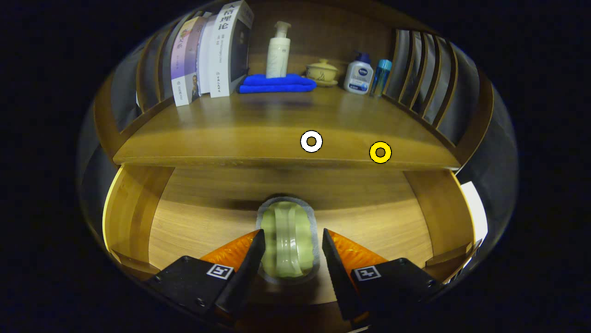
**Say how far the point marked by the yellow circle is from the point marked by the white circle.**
6.7 cm

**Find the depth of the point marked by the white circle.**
12.6 cm

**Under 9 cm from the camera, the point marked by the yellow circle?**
no

